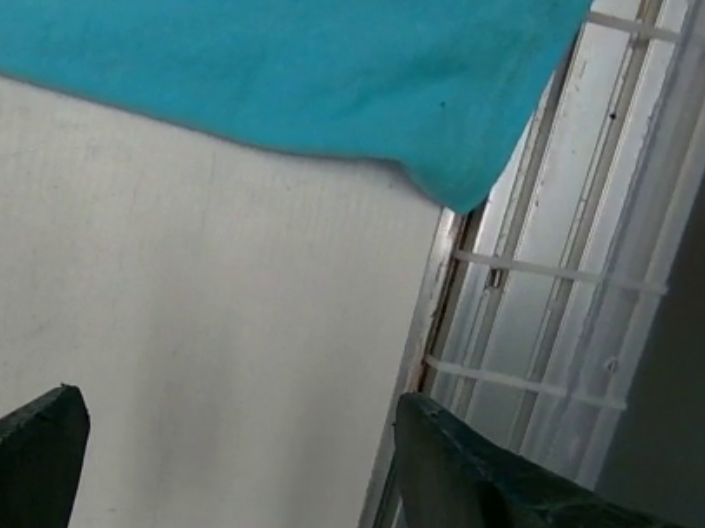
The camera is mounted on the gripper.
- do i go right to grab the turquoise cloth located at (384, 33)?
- yes
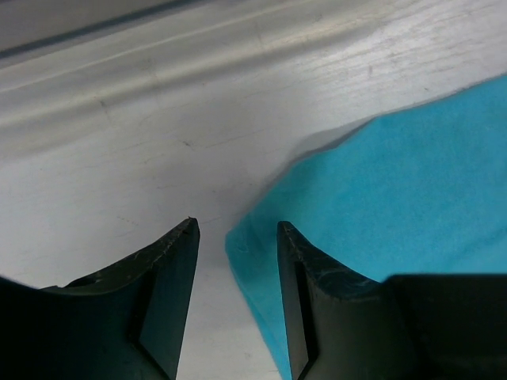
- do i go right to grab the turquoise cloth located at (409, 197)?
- yes
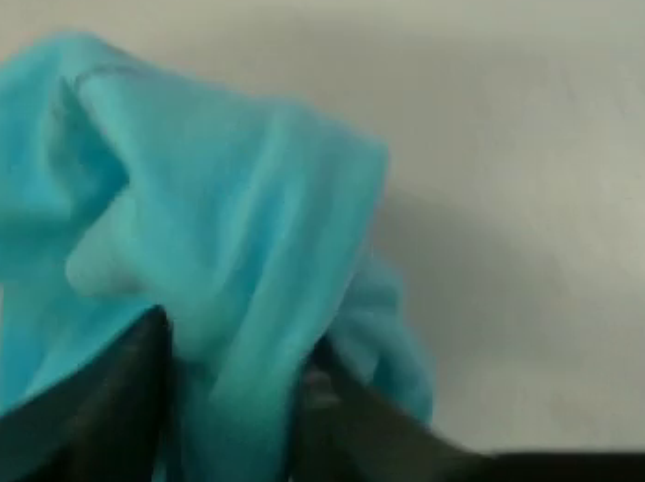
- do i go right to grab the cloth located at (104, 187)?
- no
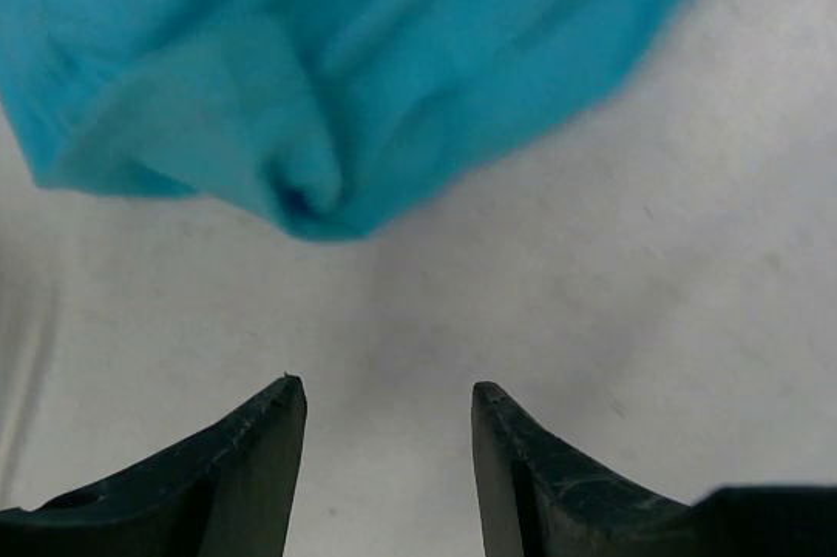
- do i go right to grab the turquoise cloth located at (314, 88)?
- no
